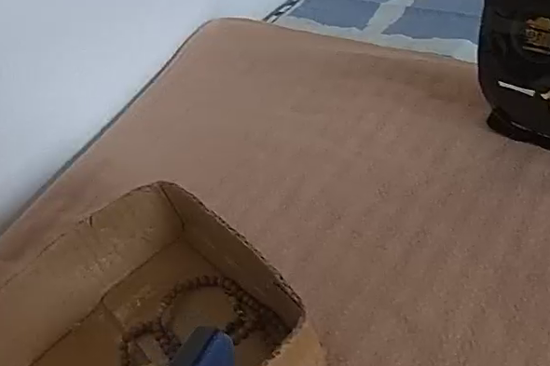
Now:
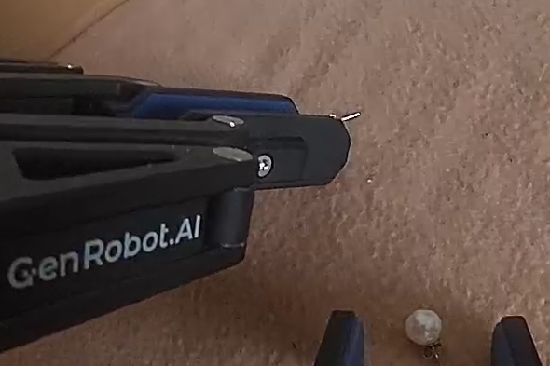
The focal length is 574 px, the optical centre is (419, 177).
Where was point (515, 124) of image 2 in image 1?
out of view
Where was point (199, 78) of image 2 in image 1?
out of view
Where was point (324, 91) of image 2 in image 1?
out of view
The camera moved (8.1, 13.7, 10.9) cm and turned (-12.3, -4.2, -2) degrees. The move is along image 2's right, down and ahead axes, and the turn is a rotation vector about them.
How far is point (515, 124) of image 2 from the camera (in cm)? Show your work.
Match in image 1: out of view, so can't triangulate
Depth by eye ≈ 16.3 cm
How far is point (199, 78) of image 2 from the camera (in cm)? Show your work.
Match in image 1: out of view, so can't triangulate
Depth by eye ≈ 18.8 cm
